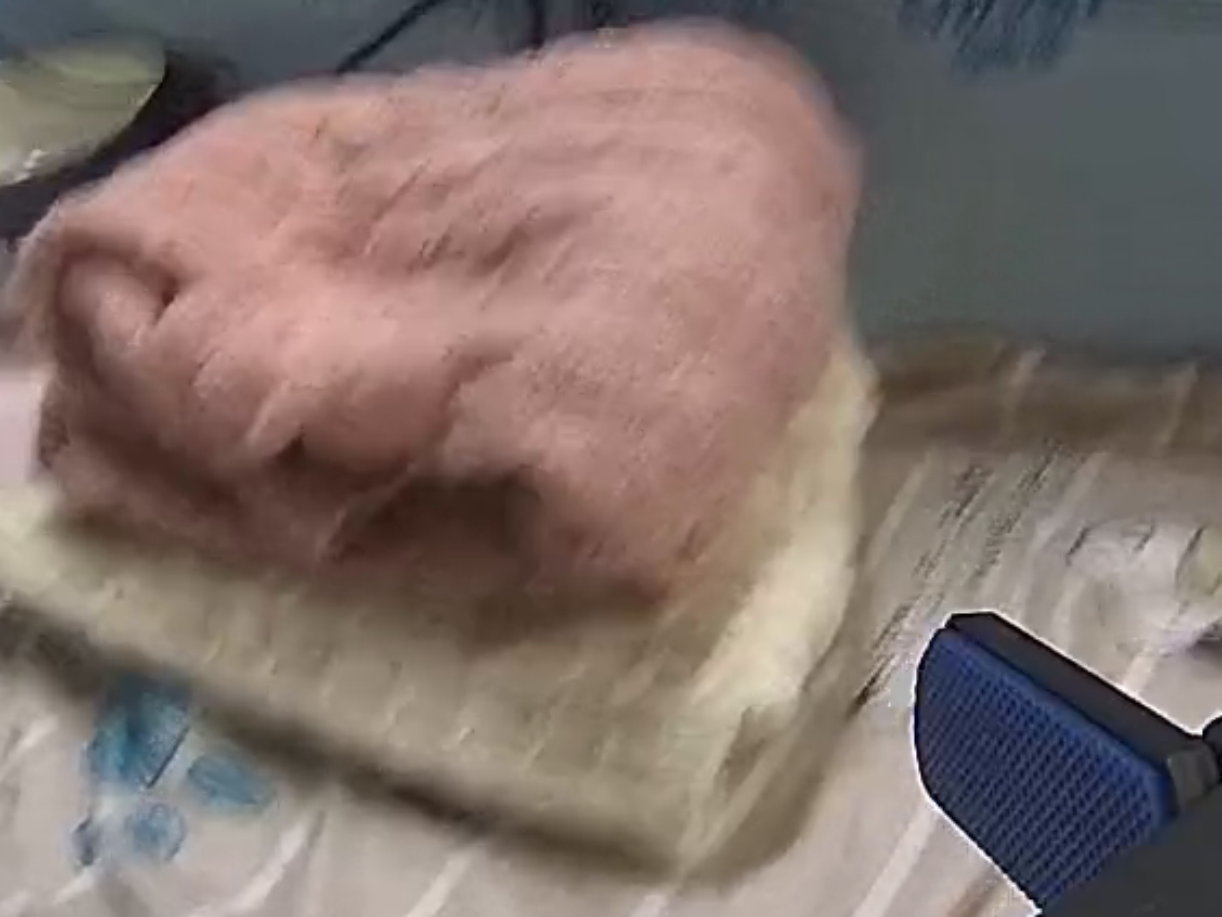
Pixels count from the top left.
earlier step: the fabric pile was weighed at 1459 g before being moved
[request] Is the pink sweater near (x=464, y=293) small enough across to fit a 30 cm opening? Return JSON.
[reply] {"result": true}
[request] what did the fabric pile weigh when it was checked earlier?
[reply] 1459 g
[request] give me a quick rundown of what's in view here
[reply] a bundled-up pink cloth sits on top of a folded cream one, resting on a pale fabric surface with some blue print. there's a grey-blue area behind them, and a blue textured gripper finger comes in at the lower right. the whole shot is pretty blurry from motion.
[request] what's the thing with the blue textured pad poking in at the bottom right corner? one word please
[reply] gripper
